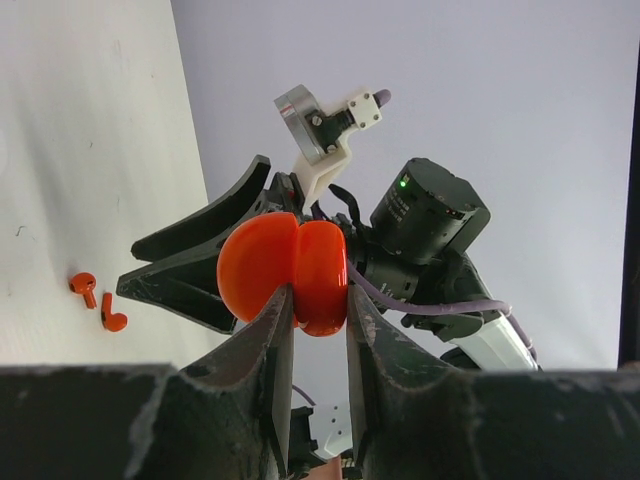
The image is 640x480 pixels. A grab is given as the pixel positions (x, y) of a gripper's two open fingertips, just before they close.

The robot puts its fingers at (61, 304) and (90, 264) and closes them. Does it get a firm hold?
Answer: Yes

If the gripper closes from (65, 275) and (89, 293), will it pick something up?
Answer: No

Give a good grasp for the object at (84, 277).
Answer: [[70, 300], [85, 270]]

